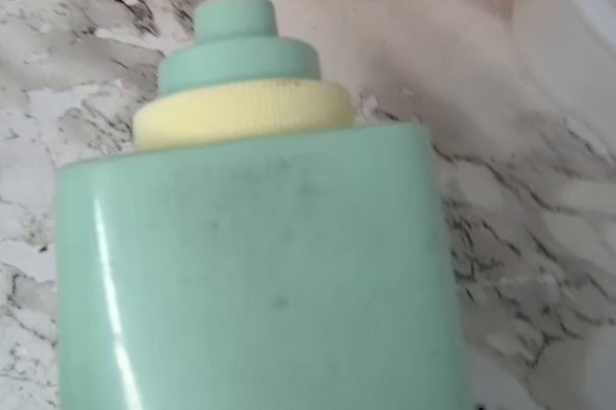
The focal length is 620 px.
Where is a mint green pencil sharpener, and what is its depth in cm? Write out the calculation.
Pixel: (249, 299)
Edges: (57, 347), (462, 338)
Size in pixels = sqrt((462 - 57)**2 + (347 - 338)**2) = 405 px
Actual size ~ 5.1 cm
Distance = focal length * actual size / size in pixels = 620 * 5.1 / 405 = 7.8 cm
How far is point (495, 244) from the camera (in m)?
0.227
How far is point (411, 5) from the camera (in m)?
0.258
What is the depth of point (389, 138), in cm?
8.1
